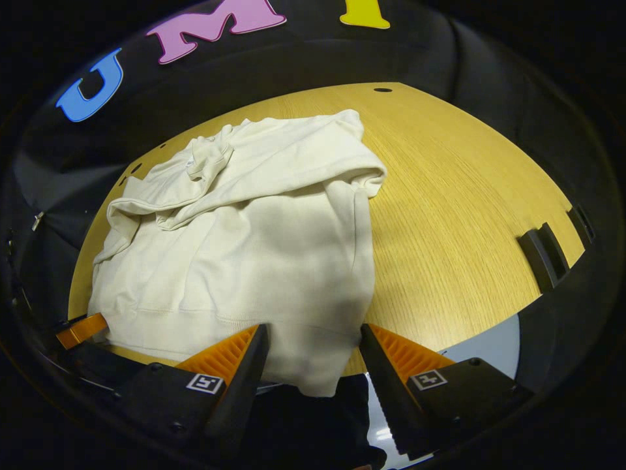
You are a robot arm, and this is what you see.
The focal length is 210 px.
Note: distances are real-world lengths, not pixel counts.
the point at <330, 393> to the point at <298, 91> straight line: 810 millimetres.
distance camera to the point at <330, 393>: 114 millimetres.
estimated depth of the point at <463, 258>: 158 millimetres.
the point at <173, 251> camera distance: 206 millimetres.
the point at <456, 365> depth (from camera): 62 millimetres.
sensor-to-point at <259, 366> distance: 105 millimetres.
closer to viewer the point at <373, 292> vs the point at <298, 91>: The point at <373, 292>.
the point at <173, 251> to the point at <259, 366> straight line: 182 millimetres.
